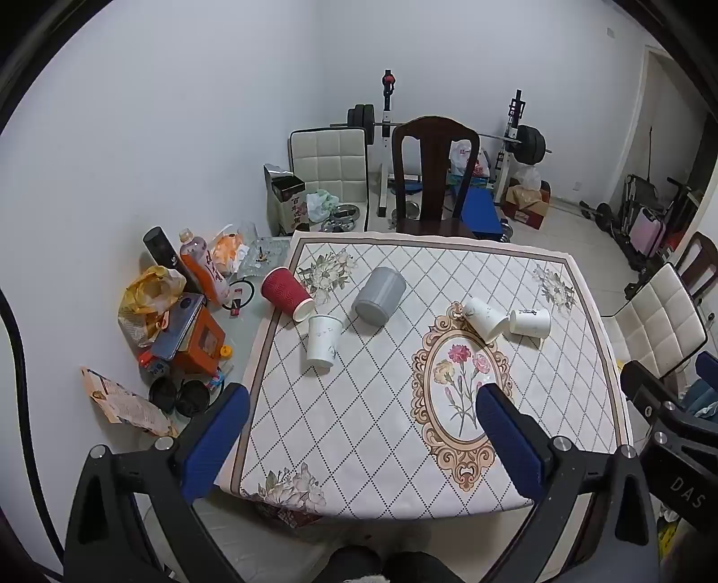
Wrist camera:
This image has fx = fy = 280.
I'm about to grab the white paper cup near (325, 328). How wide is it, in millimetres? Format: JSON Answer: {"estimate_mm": 58}
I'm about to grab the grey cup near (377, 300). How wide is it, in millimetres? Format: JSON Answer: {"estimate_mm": 81}
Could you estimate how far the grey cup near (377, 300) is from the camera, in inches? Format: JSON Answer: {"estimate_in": 21.5}
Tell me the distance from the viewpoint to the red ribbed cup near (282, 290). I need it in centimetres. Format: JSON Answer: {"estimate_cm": 57.9}
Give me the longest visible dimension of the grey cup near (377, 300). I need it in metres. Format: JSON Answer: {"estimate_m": 0.124}
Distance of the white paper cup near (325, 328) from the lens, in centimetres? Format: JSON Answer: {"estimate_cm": 52.5}
